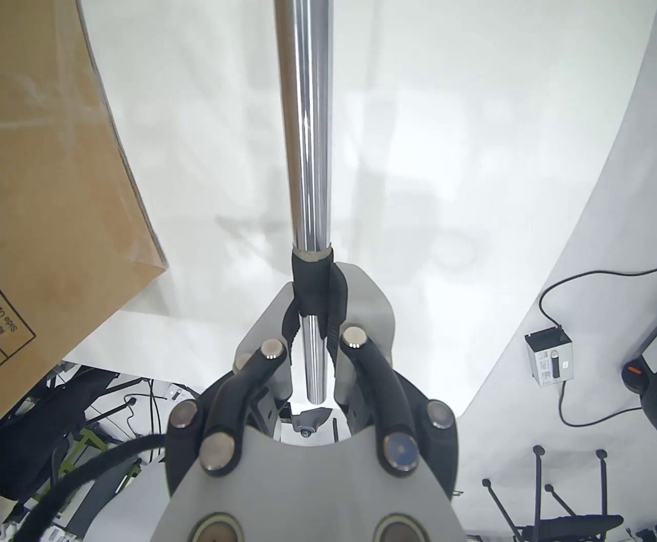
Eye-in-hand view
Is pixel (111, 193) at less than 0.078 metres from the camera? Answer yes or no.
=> no
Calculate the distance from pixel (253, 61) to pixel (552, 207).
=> They're about 0.190 metres apart.
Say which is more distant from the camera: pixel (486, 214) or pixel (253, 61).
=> I'd go with pixel (486, 214).
